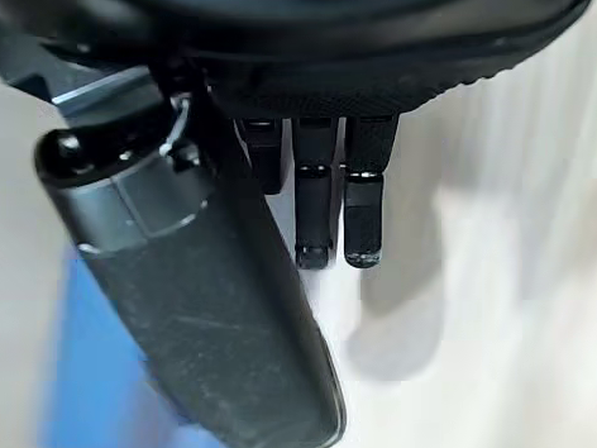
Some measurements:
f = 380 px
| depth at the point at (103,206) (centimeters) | 5 |
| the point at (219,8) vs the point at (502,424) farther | point at (502,424) |
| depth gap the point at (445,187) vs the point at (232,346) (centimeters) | 7 |
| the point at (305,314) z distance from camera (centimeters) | 8 |
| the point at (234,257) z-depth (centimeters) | 6 |
